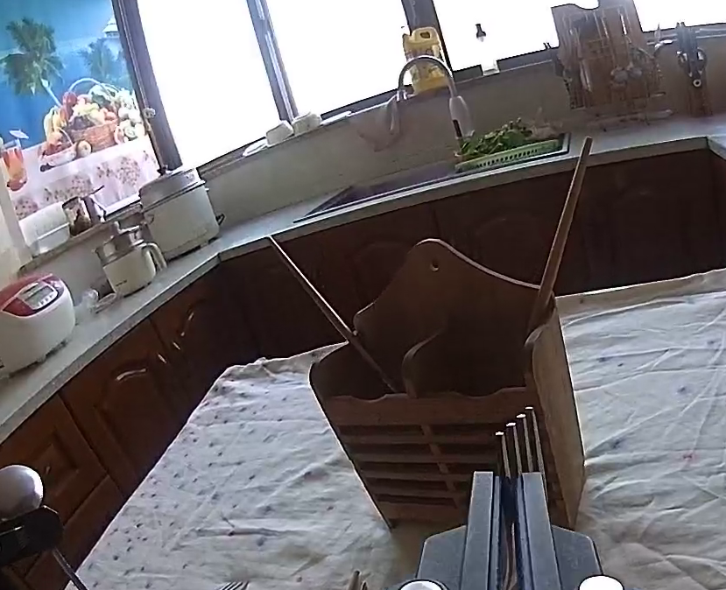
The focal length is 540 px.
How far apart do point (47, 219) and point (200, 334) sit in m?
0.811

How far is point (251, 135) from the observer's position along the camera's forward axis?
7.633 feet

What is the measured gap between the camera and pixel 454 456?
1.022 feet

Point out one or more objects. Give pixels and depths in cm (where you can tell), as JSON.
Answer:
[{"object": "metal fork", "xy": [518, 438]}, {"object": "wooden utensil holder", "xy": [454, 421], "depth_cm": 29.8}]

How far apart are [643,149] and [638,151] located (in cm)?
1.3

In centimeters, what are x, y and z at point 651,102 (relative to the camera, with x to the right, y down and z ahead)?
(83.0, -60.9, 139.1)

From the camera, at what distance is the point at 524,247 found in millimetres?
1330

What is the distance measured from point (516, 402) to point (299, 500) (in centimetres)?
25.1

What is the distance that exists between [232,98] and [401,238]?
133.2 cm

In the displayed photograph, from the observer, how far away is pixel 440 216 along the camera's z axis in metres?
1.380

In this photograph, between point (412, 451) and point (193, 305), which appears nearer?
point (412, 451)

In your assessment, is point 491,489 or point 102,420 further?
point 102,420

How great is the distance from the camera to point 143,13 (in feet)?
7.440

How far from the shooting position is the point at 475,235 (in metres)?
1.367

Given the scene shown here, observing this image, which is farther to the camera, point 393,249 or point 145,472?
point 393,249

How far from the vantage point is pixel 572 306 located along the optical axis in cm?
57.1

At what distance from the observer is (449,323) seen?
34.3 centimetres

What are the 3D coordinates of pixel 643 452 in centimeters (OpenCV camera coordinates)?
(19.8, 11.3, 33.7)
